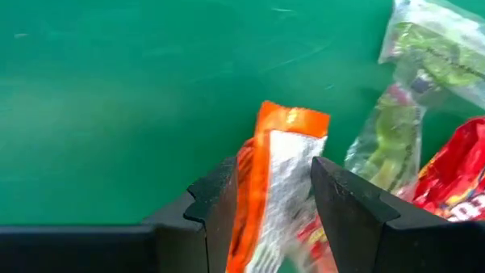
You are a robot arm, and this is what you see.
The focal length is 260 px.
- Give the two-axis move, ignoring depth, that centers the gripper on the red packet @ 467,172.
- right by 80 millimeters, then down by 2 millimeters
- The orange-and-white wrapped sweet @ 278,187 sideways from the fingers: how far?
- left by 2 millimeters
